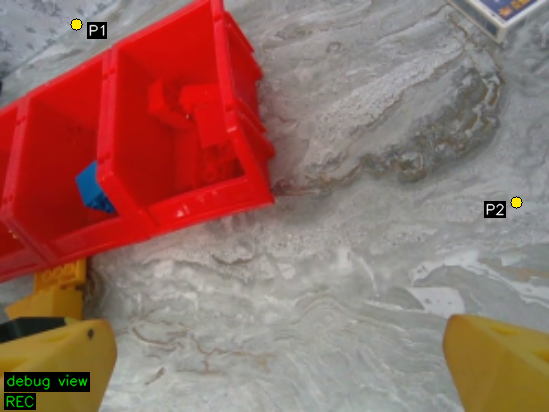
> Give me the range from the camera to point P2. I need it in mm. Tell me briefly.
Estimated at 217 mm.
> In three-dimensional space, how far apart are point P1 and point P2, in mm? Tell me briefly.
Approximately 651 mm.
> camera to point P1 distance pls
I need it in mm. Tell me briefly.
541 mm, roughly.
